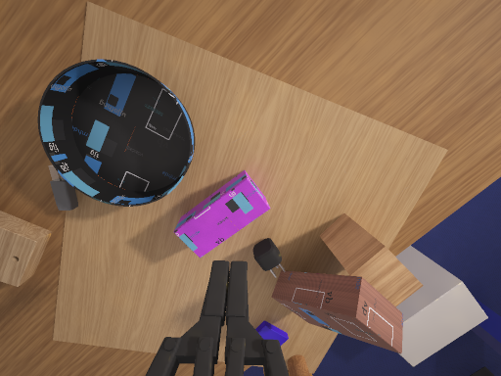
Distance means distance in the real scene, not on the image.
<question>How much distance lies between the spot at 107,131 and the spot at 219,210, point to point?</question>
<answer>13 cm.</answer>
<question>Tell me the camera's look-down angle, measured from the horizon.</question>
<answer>71 degrees.</answer>
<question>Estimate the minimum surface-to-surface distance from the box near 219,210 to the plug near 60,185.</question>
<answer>11 cm.</answer>
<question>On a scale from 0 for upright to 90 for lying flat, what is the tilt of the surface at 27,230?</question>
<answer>0 degrees.</answer>
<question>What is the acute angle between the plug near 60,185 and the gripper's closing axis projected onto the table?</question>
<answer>90 degrees.</answer>
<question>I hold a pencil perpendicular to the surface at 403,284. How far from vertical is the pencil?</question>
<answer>0 degrees.</answer>
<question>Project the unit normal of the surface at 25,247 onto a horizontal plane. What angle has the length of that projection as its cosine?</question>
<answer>90 degrees.</answer>
